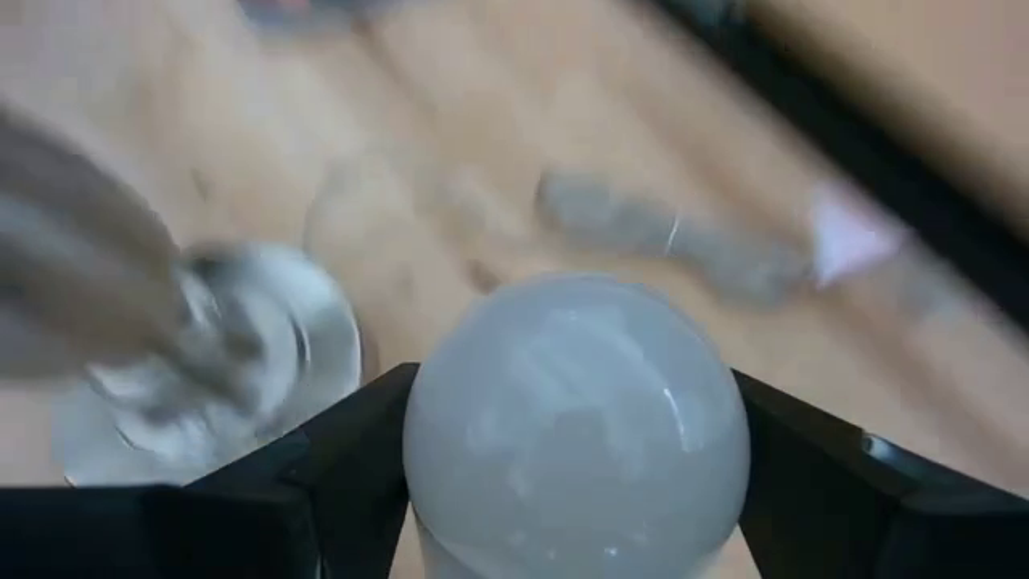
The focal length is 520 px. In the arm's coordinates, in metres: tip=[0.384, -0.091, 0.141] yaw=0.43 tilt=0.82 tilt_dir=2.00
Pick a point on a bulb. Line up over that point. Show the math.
Bulb: at (578, 422)
Spot straight below the gripper: (567, 380)
Error right in the image ≈ -0.002 m
Error up in the image ≈ -0.017 m
Image right, in the arm's axes = (cos(yaw), sin(yaw)) = (cos(0.43), sin(0.43)) = (0.909, 0.417)
Image up, in the arm's axes = (-sin(yaw), cos(yaw)) = (-0.417, 0.909)
Move = error right * image right + error up * image up = -0.002 * (0.909, 0.417) + (-0.017) * (-0.417, 0.909) = (0.005, -0.016) m
Goal = tip + move = (0.384, -0.091) + (0.005, -0.016) = (0.389, -0.107) m
Distance to move = sqrt(0.005^2 + (-0.016)^2) = 0.017 m
Lined up to begin with (within 0.02 m)? 0.017 < 0.02, so yes
